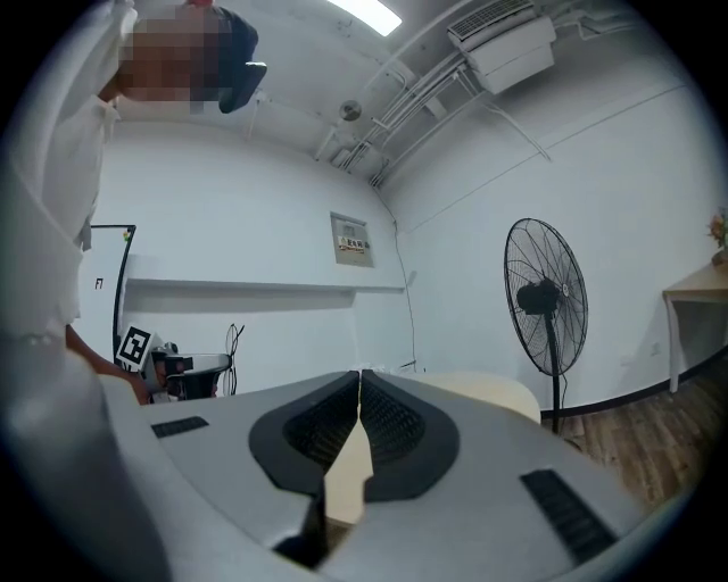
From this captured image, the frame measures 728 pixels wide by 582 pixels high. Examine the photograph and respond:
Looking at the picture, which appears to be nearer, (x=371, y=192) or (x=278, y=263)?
(x=278, y=263)

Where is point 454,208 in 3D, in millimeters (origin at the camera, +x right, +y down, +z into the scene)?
(930, -832, 1600)

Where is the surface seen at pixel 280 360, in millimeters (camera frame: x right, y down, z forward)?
(-577, 496, 1056)

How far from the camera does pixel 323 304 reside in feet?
4.626

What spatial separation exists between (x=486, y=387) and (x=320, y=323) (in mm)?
1156

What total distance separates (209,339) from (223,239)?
0.638 metres

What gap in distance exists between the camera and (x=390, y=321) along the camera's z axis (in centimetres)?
171.9

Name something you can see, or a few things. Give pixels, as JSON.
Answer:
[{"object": "standing fan", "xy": [546, 301]}]

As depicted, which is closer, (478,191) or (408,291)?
(478,191)

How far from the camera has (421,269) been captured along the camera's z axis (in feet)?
6.255

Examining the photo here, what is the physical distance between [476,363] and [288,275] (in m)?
1.777

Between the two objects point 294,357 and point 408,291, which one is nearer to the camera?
point 294,357

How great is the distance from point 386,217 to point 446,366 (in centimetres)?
193.4

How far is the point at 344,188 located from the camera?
187.0 centimetres

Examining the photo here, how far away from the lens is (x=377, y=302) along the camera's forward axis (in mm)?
1681

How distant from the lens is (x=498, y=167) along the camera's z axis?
1206 millimetres

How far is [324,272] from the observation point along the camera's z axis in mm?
1335

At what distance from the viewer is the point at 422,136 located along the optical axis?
1.670m
